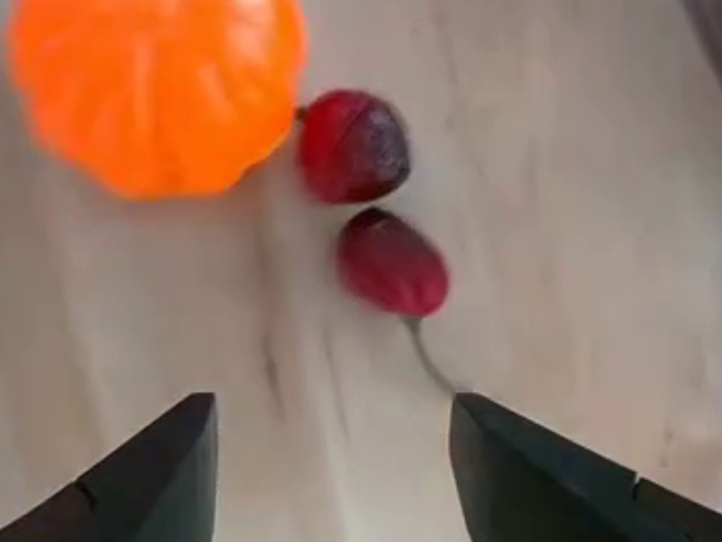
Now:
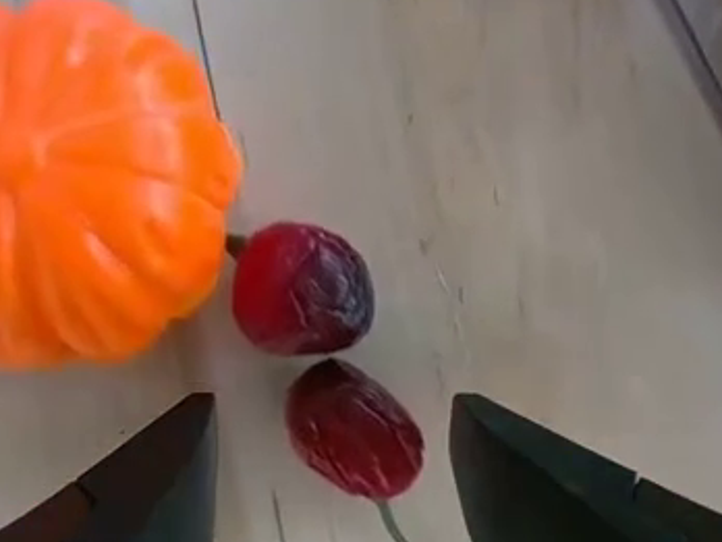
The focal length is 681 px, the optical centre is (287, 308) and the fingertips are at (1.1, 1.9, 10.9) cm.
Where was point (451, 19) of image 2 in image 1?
out of view
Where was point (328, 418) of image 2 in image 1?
[371, 253]
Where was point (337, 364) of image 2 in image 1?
[377, 211]
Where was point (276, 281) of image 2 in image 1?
[335, 133]
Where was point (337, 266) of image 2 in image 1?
[380, 125]
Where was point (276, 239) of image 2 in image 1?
[334, 102]
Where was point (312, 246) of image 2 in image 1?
[362, 107]
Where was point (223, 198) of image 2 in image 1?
[295, 62]
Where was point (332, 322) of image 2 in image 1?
[377, 170]
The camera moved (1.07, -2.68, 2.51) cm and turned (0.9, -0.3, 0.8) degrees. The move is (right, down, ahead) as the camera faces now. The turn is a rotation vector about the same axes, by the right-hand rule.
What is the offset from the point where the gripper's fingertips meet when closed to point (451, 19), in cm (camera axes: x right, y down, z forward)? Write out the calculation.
Match in image 1: out of view, so can't triangulate
Depth by eye ≈ 12.2 cm
Right of the camera = (x - centre x) * depth / focal length = (451 - 287) * 12.2 / 681 = 2.9 cm
Down from the camera = (y - centre y) * depth / focal length = (19 - 308) * 12.2 / 681 = -5.2 cm
From the fingertips = (right, down, depth) - fingertips = (2.9, -5.2, 12.2) - (1.1, 1.9, 10.9) = (1.8, -7.1, 1.3) cm
Would the fingertips close on that exact spot? no
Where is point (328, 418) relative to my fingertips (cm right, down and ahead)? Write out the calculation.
Match in image 1: (371, 253)
Lens distortion: small
With the camera's turn undone = (371, 253) rotated by (-0.9, 0.3, -0.8) degrees = (374, 263)
Parallax in y = 263 - 418 = -155 px
Pixels from centre = 263 - 308 = -45 px
Depth = (focal length * move down - pixels from centre * move ahead) / parallax = (681 * (-2.68) - (-45) * 2.51) / (-155) = (-1825.08 - (-112.95)) / (-155) = -1712.13 / (-155) = 11.0 cm
Right of the camera = (x - centre x) * depth / focal length = (328 - 287) * 11.0 / 681 = 0.7 cm
Down from the camera = (y - centre y) * depth / focal length = (418 - 308) * 11.0 / 681 = 1.8 cm
From the fingertips = (right, down, depth) - fingertips = (0.7, 1.8, 11.0) - (1.1, 1.9, 10.9) = (-0.4, -0.1, 0.1) cm
Would the fingertips close on that exact spot? yes
